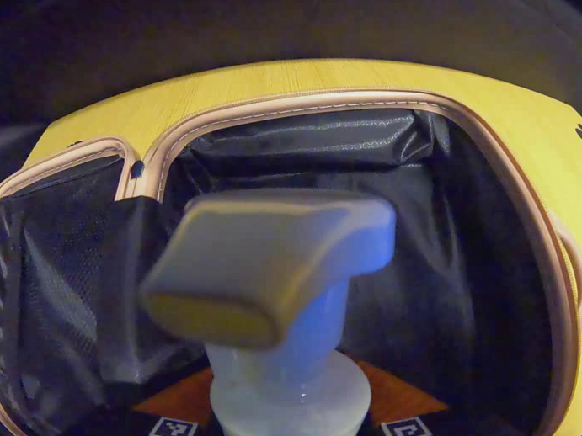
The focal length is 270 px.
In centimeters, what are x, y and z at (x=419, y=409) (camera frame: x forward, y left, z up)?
(6.8, -4.7, -7.9)

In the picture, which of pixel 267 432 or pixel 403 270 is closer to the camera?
pixel 267 432

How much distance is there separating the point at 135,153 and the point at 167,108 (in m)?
0.187

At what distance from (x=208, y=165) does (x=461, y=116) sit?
0.643ft

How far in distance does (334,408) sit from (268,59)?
427mm

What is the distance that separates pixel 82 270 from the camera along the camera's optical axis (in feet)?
0.483

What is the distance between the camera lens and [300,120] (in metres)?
0.181

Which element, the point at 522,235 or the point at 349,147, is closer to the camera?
the point at 522,235

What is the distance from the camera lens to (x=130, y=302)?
0.375 ft

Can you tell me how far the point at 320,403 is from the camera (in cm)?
7.2

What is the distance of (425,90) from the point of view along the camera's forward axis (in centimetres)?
16.7

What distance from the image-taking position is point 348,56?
0.325 metres

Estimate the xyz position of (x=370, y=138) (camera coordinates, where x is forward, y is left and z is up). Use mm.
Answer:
(185, -57, 66)

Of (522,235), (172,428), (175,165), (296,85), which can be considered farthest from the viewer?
(296,85)

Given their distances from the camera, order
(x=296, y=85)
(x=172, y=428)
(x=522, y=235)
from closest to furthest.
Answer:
(x=172, y=428), (x=522, y=235), (x=296, y=85)

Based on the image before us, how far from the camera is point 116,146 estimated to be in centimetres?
17.5

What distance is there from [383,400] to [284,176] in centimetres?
17.9

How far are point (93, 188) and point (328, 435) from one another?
232mm

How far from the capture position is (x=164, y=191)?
0.159 metres

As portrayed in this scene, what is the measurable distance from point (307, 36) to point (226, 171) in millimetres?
252

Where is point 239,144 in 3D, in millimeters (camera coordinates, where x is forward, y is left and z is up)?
(186, 37, 60)

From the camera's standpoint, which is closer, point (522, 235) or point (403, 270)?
point (522, 235)

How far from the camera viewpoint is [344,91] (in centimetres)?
17.1
